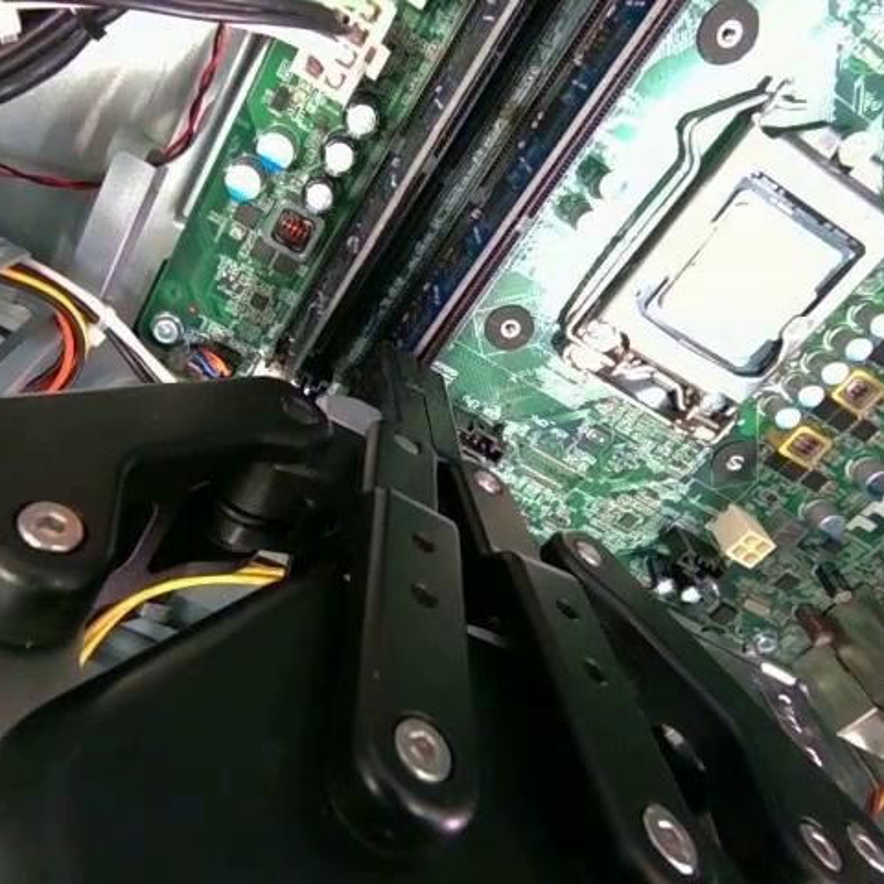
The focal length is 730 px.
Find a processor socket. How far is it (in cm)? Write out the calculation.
Location: (757, 234)
Edge pixels: (649, 410), (813, 148)
Size in the image = √((813 − 649)² + (410 − 148)²) = 309 px
True size ≈ 6.8 cm
Distance from the camera = focal length × true size / size in the image = 730 × 6.8 / 309 = 16.1 cm
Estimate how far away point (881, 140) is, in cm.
15.6
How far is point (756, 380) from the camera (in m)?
0.179
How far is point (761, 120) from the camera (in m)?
0.153
